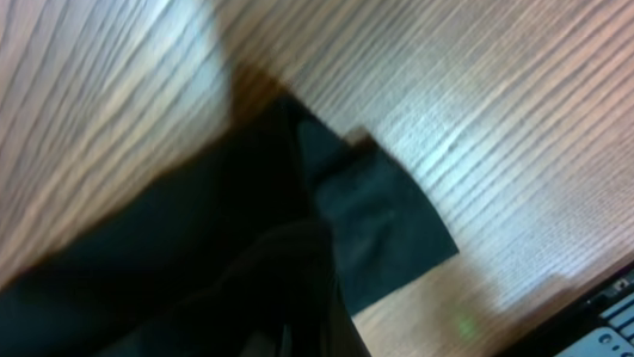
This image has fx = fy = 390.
Looking at the point at (379, 189) and the point at (217, 36), what sits nearer the lens is the point at (217, 36).
Taking depth into account, the point at (112, 145) and the point at (328, 0) are 14 centimeters apart.
From the viewpoint of this photo, the point at (115, 161) is 21 centimeters away.
From the viewpoint of this photo, the point at (152, 66) is 19 centimeters away.
In the real scene, the point at (217, 36) and the point at (379, 189) are separated by 12 centimeters, point to point.
